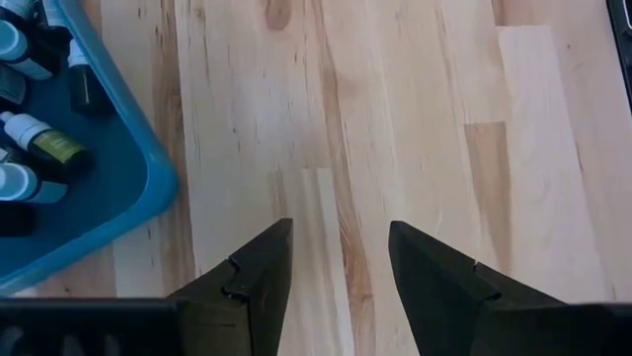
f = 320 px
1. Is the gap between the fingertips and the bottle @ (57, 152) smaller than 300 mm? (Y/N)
Y
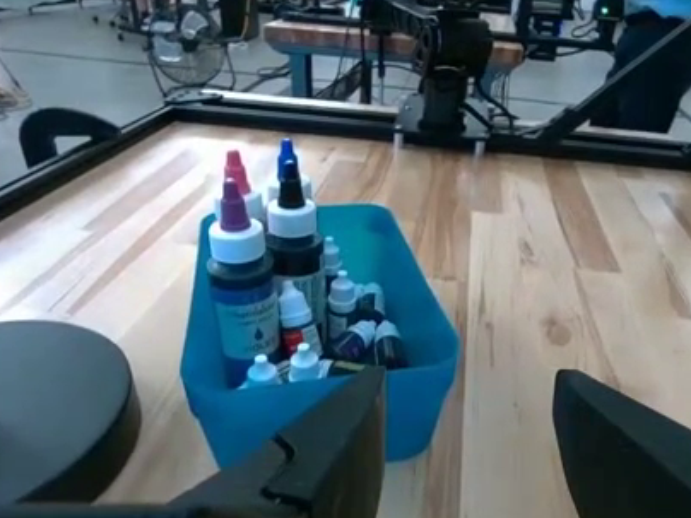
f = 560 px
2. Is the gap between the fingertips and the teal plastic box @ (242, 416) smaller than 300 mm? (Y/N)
Y
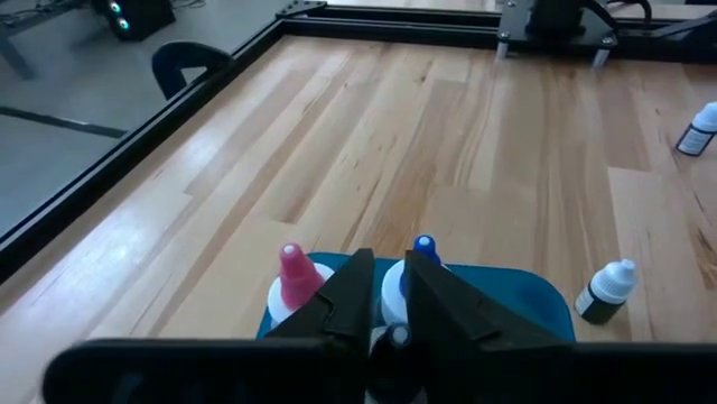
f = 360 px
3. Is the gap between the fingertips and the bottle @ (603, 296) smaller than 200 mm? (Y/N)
Y
